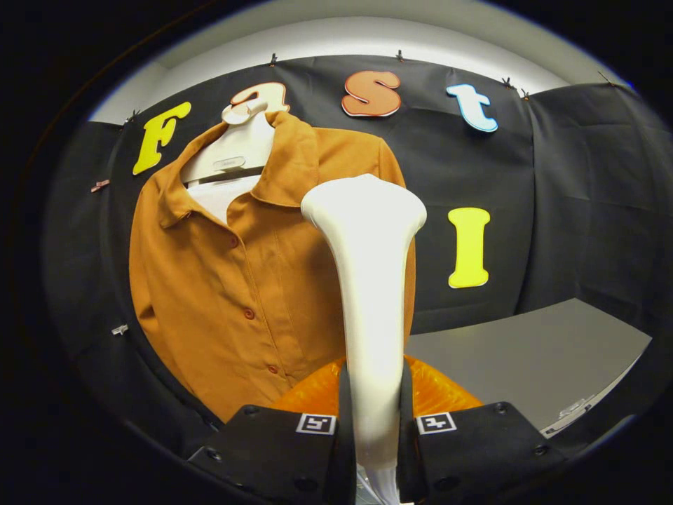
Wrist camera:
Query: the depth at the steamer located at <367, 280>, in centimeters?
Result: 11.3 cm
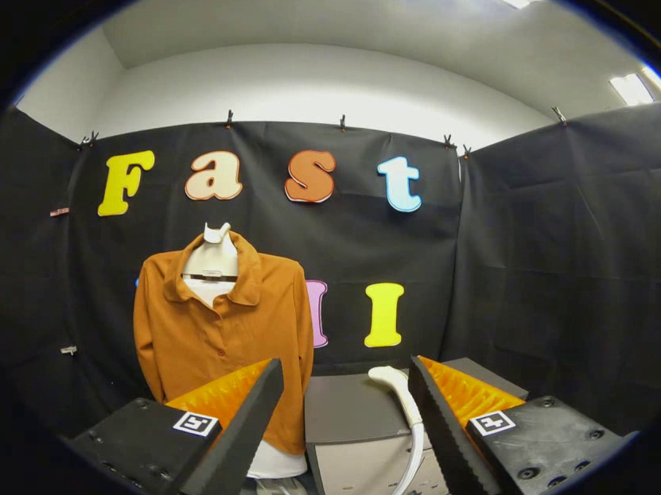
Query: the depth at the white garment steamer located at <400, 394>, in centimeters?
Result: 47.5 cm
